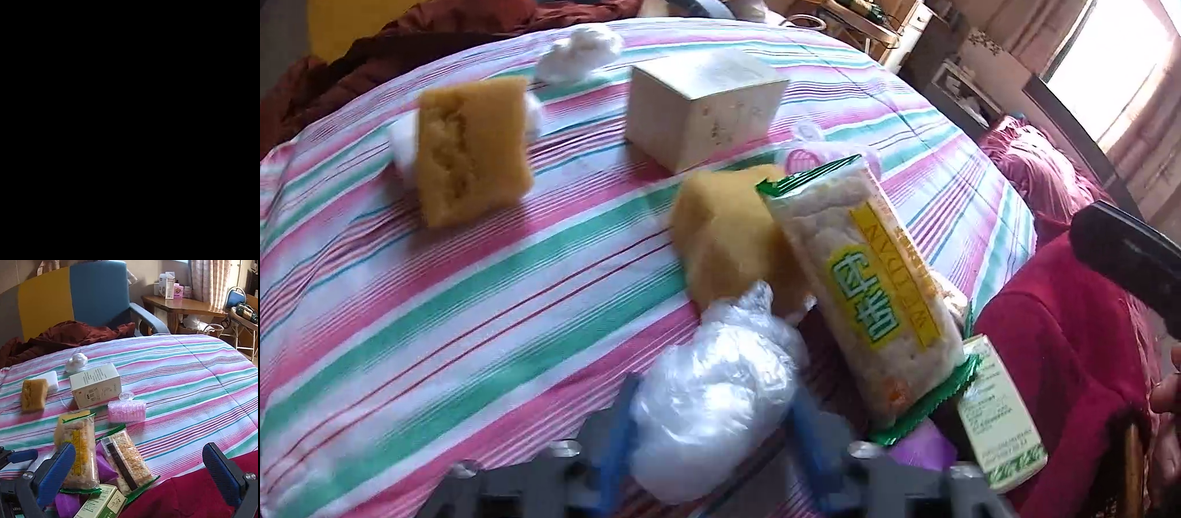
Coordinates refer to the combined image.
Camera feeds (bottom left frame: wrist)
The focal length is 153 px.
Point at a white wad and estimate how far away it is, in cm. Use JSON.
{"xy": [76, 361], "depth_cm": 35.9}
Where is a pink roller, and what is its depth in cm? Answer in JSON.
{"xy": [127, 411], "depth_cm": 25.3}
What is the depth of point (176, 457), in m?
0.227
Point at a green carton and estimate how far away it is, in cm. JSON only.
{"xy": [100, 510], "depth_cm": 12.7}
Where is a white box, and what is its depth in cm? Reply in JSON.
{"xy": [95, 383], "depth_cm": 27.5}
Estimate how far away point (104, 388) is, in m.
0.291
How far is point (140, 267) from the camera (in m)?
0.933
